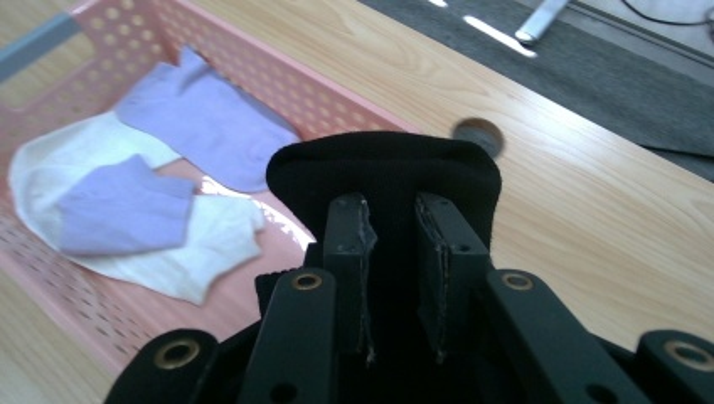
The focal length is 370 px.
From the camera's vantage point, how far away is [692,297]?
27.8 cm

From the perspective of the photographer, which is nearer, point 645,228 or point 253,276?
point 253,276

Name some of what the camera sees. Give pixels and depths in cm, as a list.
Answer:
- black sock (383, 177): 10.4 cm
- purple sock (197, 118): 32.8 cm
- white sock (207, 244): 28.3 cm

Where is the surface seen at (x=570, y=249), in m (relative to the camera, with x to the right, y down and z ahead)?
(0.172, 0.039, 0.293)

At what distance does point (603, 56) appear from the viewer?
119.5cm

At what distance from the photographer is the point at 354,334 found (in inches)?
2.99

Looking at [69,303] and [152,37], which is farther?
[152,37]

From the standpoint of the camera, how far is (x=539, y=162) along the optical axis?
0.326 metres

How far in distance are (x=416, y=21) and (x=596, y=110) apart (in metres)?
0.643

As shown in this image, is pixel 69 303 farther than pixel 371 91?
No

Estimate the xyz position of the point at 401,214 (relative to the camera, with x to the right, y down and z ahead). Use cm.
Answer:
(1.2, 0.4, 10.1)

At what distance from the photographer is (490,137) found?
34.1 centimetres

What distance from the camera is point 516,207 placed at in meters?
0.308

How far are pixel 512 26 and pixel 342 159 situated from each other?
1385 mm

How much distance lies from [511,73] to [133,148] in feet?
3.742

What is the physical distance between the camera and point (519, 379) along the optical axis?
0.055m

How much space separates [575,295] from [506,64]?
1.076 metres

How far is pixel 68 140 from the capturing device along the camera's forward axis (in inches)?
12.48
